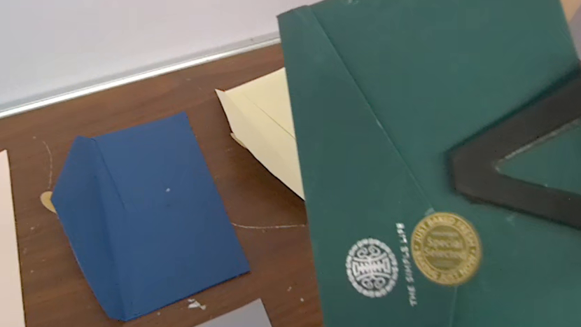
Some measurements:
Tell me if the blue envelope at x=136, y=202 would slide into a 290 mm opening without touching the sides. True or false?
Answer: true
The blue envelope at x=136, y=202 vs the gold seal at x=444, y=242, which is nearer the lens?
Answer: the gold seal
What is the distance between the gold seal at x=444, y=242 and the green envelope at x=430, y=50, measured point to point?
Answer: 67 mm
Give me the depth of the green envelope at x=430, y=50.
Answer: 183 mm
